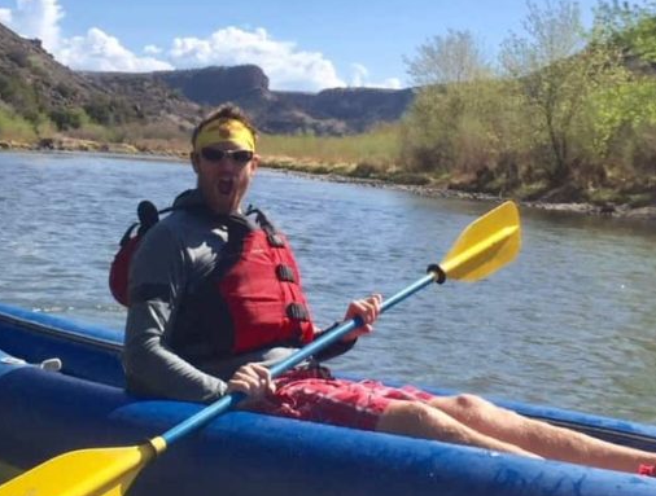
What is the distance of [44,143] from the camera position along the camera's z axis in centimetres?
5834

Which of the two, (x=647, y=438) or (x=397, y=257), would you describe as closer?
(x=647, y=438)

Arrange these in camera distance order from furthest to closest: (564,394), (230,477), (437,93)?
(437,93) > (564,394) > (230,477)

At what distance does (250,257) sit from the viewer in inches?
121

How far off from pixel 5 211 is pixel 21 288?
6.74m

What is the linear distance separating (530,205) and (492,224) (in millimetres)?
19158

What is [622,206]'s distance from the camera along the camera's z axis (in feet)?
69.8

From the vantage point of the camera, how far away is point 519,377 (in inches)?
220

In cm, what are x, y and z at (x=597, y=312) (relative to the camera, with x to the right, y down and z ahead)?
(211, 51, 798)

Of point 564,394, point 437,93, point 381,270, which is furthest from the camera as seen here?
point 437,93

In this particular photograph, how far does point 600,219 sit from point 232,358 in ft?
56.0

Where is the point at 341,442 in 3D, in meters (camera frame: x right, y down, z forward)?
(0.04, 0.53, 2.70)

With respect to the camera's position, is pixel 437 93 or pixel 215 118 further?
pixel 437 93

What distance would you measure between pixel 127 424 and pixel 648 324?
5436 millimetres

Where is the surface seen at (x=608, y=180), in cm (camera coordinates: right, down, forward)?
(666, -159, 2433)

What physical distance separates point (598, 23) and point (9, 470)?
72.1 feet

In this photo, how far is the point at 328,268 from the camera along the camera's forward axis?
999cm

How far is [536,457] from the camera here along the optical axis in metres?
2.58

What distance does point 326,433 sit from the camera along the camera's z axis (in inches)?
108

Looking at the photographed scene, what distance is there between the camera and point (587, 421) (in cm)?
326

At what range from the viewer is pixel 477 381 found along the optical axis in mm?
5442

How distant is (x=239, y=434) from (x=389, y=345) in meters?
3.48

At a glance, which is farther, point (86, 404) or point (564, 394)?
point (564, 394)
